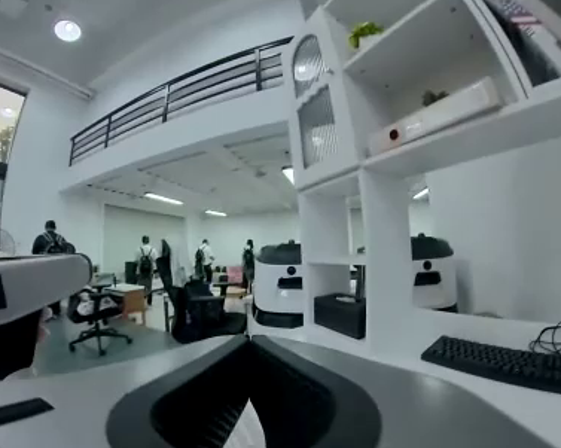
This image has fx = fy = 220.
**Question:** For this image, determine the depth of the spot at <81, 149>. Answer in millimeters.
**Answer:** Its depth is about 3356 mm.

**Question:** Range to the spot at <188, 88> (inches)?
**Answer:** The spot at <188, 88> sits about 115.9 in away.

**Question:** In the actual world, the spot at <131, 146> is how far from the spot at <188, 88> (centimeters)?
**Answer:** Somewhere around 124.1 cm.

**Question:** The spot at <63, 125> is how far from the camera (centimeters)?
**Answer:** It's about 313.2 cm away.

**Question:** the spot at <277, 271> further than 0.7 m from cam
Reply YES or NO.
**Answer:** YES

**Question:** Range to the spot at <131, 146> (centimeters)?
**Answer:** The camera is 284.4 cm from the spot at <131, 146>.

